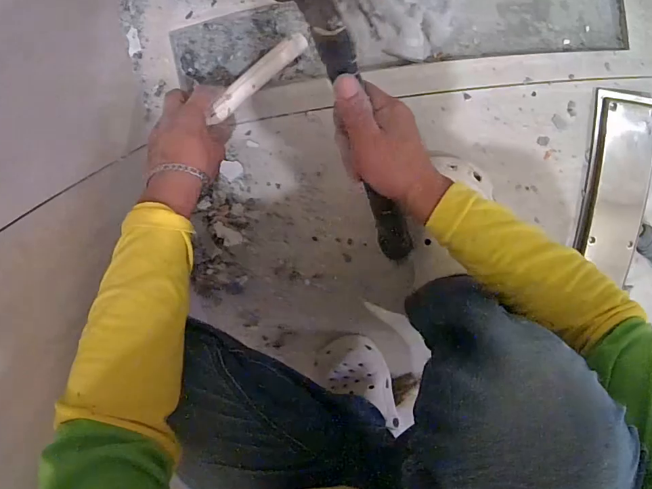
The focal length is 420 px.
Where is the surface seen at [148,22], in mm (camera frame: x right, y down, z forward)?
(-230, -287, 455)

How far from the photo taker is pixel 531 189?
507 millimetres

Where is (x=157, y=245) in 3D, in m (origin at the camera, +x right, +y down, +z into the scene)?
(-0.138, 0.003, 0.325)

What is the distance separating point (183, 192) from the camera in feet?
1.181

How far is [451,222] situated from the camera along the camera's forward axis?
347mm

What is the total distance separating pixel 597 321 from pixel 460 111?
296mm

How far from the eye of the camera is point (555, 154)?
1.578 feet

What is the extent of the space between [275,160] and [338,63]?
0.776 feet

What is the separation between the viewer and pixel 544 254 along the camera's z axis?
0.324 m

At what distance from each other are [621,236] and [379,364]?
40.8 cm

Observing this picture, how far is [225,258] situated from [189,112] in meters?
0.263

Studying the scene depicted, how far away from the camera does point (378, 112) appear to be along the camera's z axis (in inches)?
13.05

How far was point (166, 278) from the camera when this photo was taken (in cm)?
33.0

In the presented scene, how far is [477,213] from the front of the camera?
0.343 meters

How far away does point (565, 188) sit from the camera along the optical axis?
1.636 feet

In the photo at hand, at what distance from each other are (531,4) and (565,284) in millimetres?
362

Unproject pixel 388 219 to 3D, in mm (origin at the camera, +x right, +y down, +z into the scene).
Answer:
(66, -26, 438)
